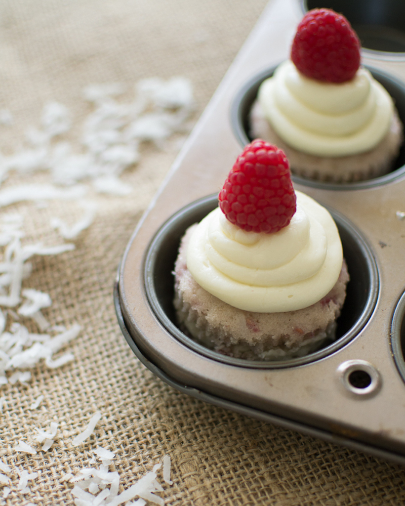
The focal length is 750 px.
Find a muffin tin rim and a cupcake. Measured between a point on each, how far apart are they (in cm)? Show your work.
Muffin tin rim: at (251, 363), depth ≈ 21.2 cm
Cupcake: at (260, 265), depth ≈ 21.6 cm
Gap across the image ≈ 2.8 cm
Depth gap = 21.6 - 21.2 = 0.4 cm
Total distance = sqrt(gap across the image^2 + depth gap^2) = sqrt(2.8^2 + 0.4^2) = 2.8 cm
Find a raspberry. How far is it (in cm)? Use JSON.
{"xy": [258, 189], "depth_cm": 20.5}
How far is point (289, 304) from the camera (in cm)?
21.6
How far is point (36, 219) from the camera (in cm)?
28.6
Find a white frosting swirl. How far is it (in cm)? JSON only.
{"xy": [267, 259], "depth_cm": 21.4}
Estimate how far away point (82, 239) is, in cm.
28.0
